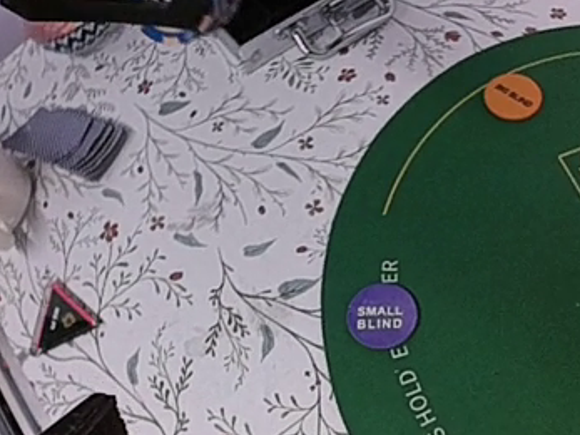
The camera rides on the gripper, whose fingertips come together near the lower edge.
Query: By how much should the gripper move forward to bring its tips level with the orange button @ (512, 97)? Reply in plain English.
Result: Along the gripper's pointing direction, the orange button @ (512, 97) lies ahead of the fingertips by 37.0 cm.
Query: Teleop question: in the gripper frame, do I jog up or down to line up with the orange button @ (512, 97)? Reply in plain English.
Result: To aim directly at the orange button @ (512, 97), the end effector must shift, in its own frame, down.
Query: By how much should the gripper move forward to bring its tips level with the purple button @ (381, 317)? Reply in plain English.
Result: Along the gripper's pointing direction, the purple button @ (381, 317) lies ahead of the fingertips by 21.8 cm.
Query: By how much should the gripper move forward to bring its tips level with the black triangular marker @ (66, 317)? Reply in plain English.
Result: Along the gripper's pointing direction, the black triangular marker @ (66, 317) lies ahead of the fingertips by 23.5 cm.
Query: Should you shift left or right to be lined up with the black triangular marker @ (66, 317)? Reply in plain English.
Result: Compared with the jaws, the black triangular marker @ (66, 317) is off to the left.
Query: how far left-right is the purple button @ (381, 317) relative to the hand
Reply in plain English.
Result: The sideways correction needed to align the end effector with the purple button @ (381, 317) is 1.4 cm to the right.
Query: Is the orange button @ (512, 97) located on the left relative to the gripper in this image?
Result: no
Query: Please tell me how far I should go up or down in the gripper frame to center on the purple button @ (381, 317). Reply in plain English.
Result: The TCP, moving up or down in gripper coordinates to center on the purple button @ (381, 317), needs to go 17.6 cm down.
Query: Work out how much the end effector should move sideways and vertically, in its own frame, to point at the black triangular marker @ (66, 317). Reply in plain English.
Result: The sideways and vertical offset from the gripper's axis to the black triangular marker @ (66, 317) is 23.3 cm to the left and 20.9 cm down.
